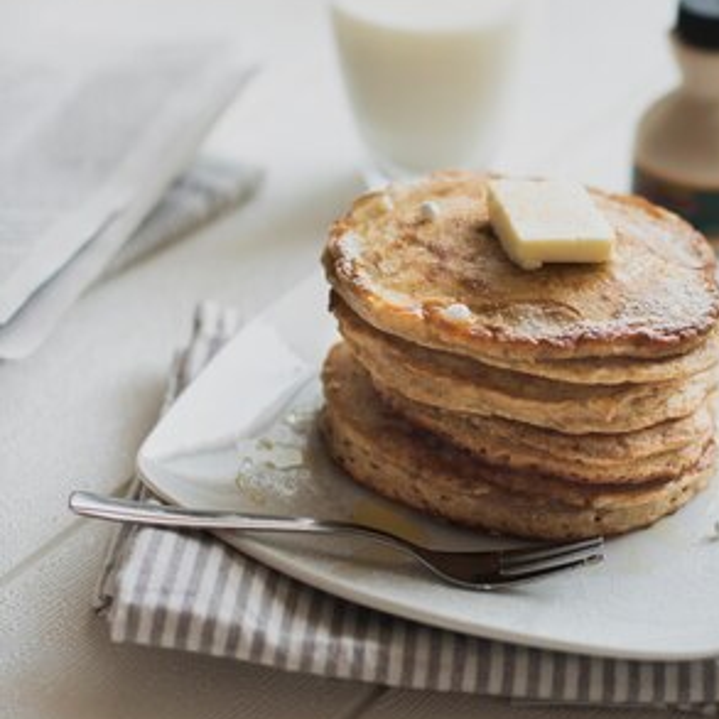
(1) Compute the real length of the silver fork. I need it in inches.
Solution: 6.8 inches or so.
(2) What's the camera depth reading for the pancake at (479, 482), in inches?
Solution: 36.9 inches or so.
